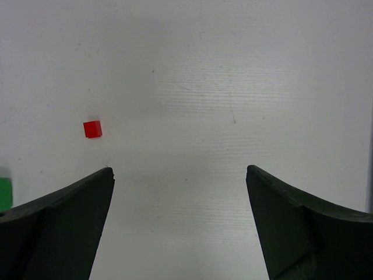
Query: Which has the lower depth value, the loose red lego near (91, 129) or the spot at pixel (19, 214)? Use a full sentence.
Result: Of the two, the loose red lego near (91, 129) and the spot at pixel (19, 214), the one nearest the camera is the spot at pixel (19, 214).
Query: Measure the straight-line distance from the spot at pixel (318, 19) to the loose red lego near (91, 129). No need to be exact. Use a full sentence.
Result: The vector from the spot at pixel (318, 19) to the loose red lego near (91, 129) has a length of 32 centimetres.
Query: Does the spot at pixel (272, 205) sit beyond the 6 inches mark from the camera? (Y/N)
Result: N
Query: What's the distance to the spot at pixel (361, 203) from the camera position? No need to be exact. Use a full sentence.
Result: Looking through the camera, the spot at pixel (361, 203) is about 31 centimetres away.
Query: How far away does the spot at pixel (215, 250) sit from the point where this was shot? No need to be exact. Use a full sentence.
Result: In this image, the depth of the spot at pixel (215, 250) is roughly 32 centimetres.
